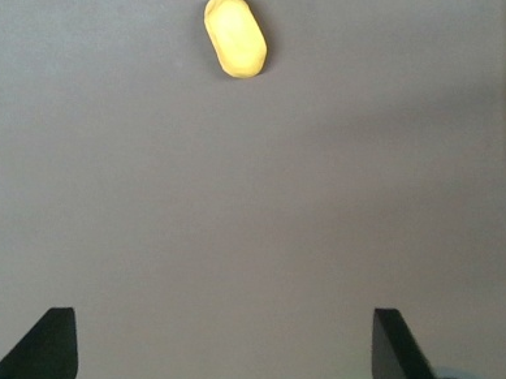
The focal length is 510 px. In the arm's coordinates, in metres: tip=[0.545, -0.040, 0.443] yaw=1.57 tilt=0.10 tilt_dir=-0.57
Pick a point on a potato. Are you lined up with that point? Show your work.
Potato: pixel (236, 35)
Going straight down, the gripper lands at: (268, 140)
Error right in the picture ≈ -0.031 m
Error up in the picture ≈ 0.119 m
Picture right, in the arm's axes = (cos(yaw), sin(yaw)) = (cos(1.57), sin(1.57)) = (0.001, 1.000)
Picture up, in the arm's axes = (-sin(yaw), cos(yaw)) = (-1.000, 0.001)
Move = error right × picture right + error up × picture up = -0.031 × (0.001, 1.000) + 0.119 × (-1.000, 0.001) = (-0.119, -0.031) m
Target = tip + move = (0.545, -0.040) + (-0.119, -0.031) = (0.426, -0.071) m
Distance to move = √((-0.119)² + (-0.031)²) = 0.123 m
Lined up (within 0.02 m)? 0.123 ≥ 0.02, so no
